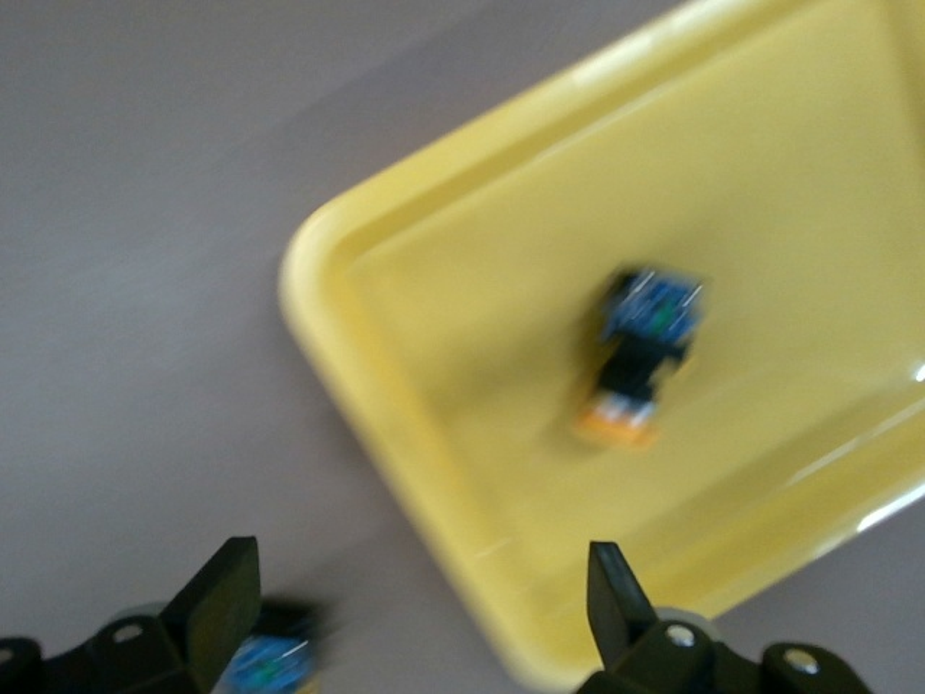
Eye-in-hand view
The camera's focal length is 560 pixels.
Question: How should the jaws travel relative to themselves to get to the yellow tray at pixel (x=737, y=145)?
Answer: right: 5.5 inches, up: 5.7 inches and forward: 4.5 inches

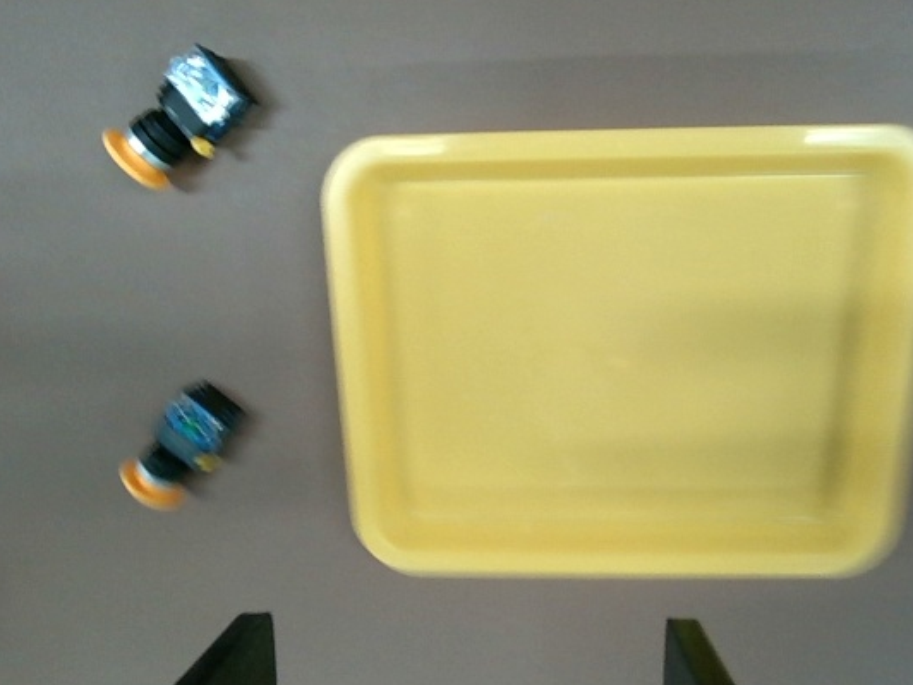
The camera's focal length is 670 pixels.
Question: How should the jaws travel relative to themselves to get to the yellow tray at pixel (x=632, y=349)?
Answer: right: 3.2 inches, up: 2.2 inches and forward: 9.9 inches

